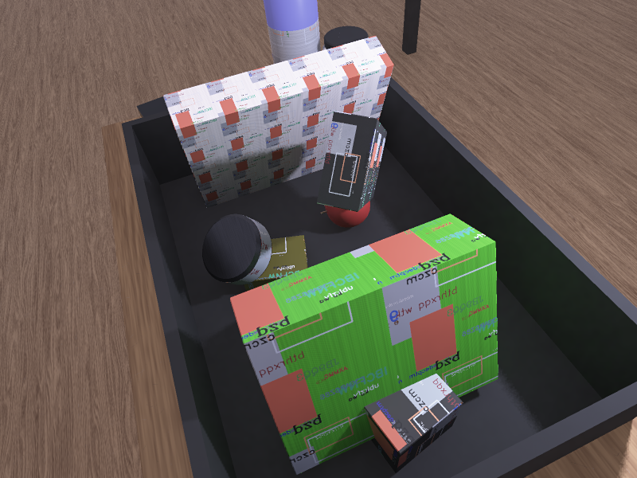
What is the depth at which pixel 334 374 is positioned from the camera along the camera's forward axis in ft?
1.232

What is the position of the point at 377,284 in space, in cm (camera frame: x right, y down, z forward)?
(4.8, 3.7, 35.8)

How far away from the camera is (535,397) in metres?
0.463

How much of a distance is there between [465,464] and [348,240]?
30.7 cm

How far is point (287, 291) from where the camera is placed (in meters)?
0.377

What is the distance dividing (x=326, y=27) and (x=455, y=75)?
82.0cm

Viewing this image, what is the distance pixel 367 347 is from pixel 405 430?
85mm

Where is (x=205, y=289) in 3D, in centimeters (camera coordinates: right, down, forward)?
(-15.1, 6.7, 58.7)

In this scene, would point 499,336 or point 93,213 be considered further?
point 93,213

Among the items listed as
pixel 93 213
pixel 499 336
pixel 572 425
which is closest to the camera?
pixel 572 425

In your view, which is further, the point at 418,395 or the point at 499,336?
the point at 499,336

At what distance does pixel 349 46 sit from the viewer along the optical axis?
570 millimetres

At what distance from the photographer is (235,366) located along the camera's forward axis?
1.684ft

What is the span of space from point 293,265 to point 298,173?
19.7 centimetres

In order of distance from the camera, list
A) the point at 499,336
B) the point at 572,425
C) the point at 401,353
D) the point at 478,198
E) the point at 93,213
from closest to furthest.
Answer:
the point at 572,425 → the point at 401,353 → the point at 499,336 → the point at 478,198 → the point at 93,213

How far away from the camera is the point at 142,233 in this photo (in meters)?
0.668

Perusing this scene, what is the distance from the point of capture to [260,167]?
0.648 m

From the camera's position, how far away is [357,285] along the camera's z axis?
0.363m

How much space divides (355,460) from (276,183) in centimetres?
42.2

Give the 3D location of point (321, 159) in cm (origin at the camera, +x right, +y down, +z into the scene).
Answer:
(0.4, -12.5, 69.7)

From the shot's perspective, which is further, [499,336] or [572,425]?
[499,336]

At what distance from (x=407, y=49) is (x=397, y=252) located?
6.525ft

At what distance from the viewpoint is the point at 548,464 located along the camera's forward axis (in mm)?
425
